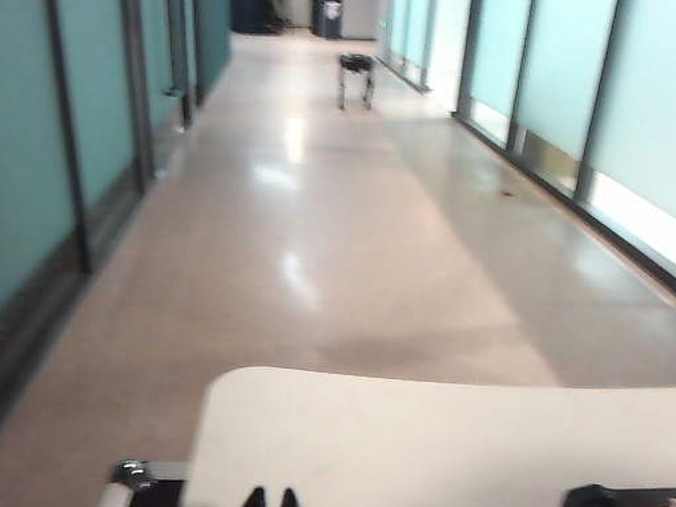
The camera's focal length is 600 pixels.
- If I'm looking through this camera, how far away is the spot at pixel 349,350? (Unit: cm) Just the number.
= 189.1
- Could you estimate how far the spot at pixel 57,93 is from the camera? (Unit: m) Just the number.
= 1.899
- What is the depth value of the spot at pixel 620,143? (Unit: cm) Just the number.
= 279.3
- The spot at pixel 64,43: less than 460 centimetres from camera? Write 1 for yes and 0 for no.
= 1
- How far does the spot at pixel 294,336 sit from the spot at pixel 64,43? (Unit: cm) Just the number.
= 118.2
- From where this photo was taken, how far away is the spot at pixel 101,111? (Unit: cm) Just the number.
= 236.1
